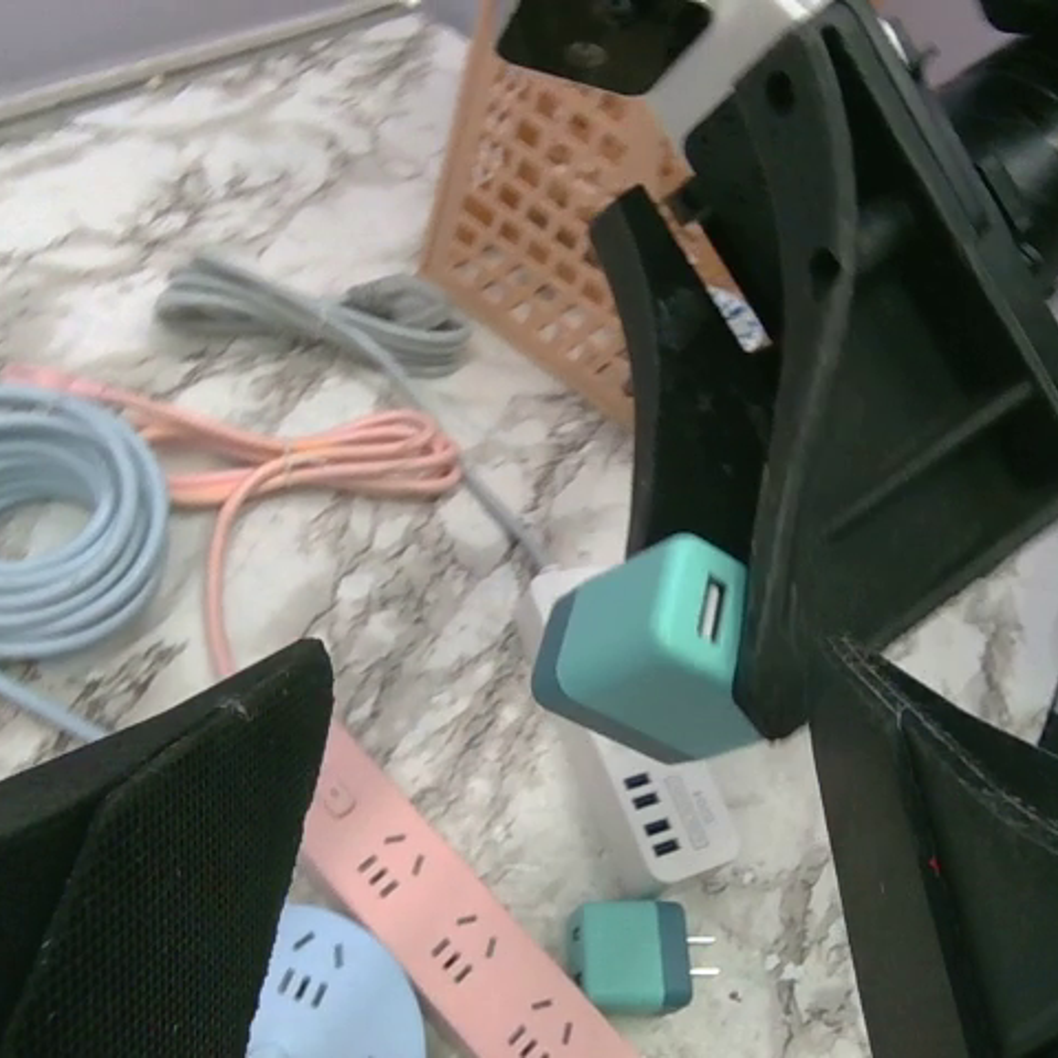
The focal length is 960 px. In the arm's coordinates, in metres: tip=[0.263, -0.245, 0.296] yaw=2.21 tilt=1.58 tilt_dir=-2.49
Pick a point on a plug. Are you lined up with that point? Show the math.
Plug: at (653, 651)
Where the gripper would land if lowered straight down: below the picture
Offset right in the picture ≈ 0.017 m
Offset up in the picture ≈ 0.009 m
Picture right, in the arm's axes = (cos(yaw), sin(yaw)) = (cos(2.21), sin(2.21)) = (-0.597, 0.803)
Picture up, in the arm's axes = (-sin(yaw), cos(yaw)) = (-0.803, -0.597)
Move = offset right * picture right + offset up * picture up = 0.017 * (-0.597, 0.803) + 0.009 * (-0.803, -0.597) = (-0.017, 0.008) m
New position = tip + move = (0.263, -0.245) + (-0.017, 0.008) = (0.246, -0.237) m
Length of the move = sqrt((-0.017)^2 + 0.008^2) = 0.019 m
Lined up (within 0.02 m)? 0.019 < 0.02, so yes
